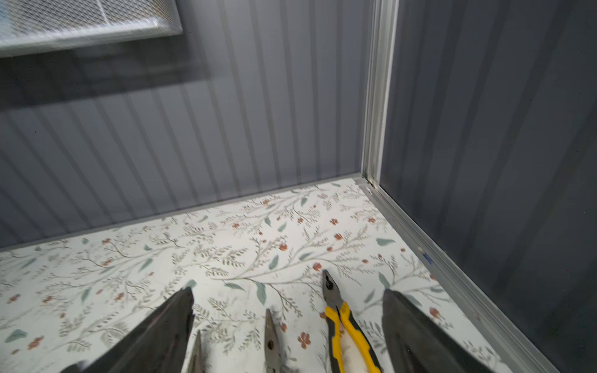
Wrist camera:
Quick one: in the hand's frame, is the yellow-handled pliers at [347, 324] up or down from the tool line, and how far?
178 millimetres down
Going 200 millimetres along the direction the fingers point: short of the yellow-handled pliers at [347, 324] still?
no
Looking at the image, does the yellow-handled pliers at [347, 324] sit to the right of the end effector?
yes
